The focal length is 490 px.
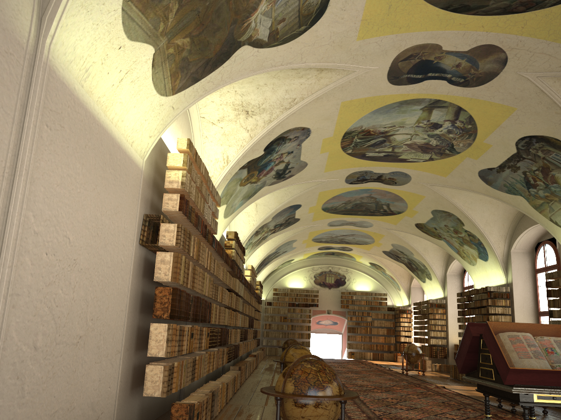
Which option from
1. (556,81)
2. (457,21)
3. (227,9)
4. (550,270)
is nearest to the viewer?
(227,9)

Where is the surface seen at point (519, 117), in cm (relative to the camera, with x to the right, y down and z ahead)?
(589, -252, 1200)

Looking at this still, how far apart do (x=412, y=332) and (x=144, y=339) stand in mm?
28753

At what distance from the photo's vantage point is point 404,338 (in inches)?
1332

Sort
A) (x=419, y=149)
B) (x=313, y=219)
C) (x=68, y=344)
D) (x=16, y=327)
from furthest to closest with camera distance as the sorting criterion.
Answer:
(x=313, y=219), (x=419, y=149), (x=68, y=344), (x=16, y=327)

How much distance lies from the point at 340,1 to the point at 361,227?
19.4 meters

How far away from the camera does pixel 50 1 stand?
443cm

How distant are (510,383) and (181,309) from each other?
15.9ft

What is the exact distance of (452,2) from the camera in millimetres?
8506

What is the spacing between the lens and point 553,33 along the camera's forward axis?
355 inches

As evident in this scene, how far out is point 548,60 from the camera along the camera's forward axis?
9.77 m

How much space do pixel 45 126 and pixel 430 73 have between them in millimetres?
8772

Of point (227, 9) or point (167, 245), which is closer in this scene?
point (227, 9)

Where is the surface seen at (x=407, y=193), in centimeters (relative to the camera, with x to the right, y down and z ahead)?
(509, -106, 1951)

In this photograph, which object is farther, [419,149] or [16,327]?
[419,149]

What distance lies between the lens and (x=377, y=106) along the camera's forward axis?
40.5 ft

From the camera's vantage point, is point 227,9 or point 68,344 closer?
point 68,344

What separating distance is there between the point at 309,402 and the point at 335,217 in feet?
62.2

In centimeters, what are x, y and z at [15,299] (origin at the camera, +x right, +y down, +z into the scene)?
(-223, 67, 409)

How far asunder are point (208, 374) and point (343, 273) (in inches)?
897

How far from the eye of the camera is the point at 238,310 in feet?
59.2

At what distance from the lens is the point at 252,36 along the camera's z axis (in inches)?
306

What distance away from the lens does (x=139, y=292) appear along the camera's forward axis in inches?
309
